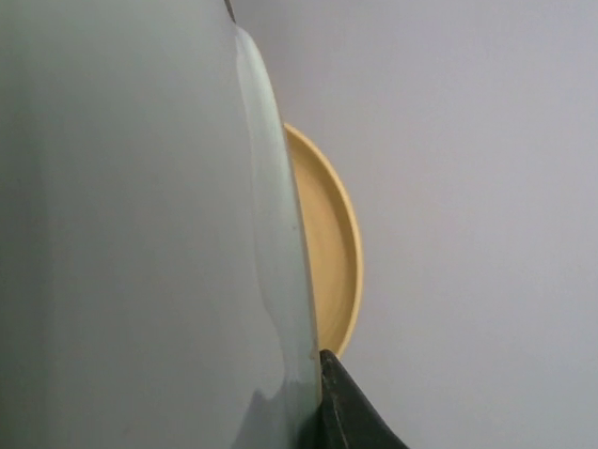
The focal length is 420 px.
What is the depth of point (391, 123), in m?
0.45
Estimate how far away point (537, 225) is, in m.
0.37
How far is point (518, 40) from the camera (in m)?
0.37
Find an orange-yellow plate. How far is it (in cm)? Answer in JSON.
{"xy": [332, 235], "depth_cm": 26.2}
